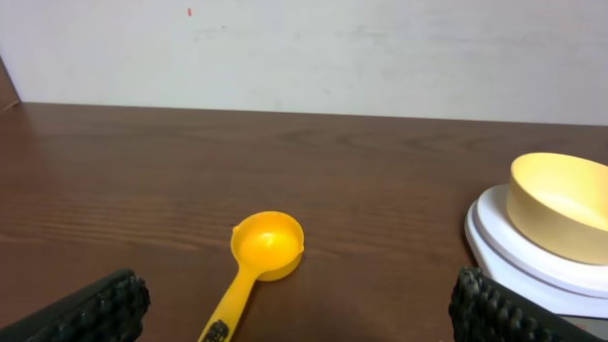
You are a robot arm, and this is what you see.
(1) How far does the point at (600, 119) lie from the point of view of this shot?
Solution: That's 612 mm.
(2) How much further away from here is the point at (359, 73) than the point at (10, 199)?
Solution: Approximately 196 mm.
(3) how far away is the point at (365, 232) from the camera in this shot
Solution: 345 mm.
(4) how far between the point at (359, 73) and the point at (365, 232)
Solution: About 327 mm.
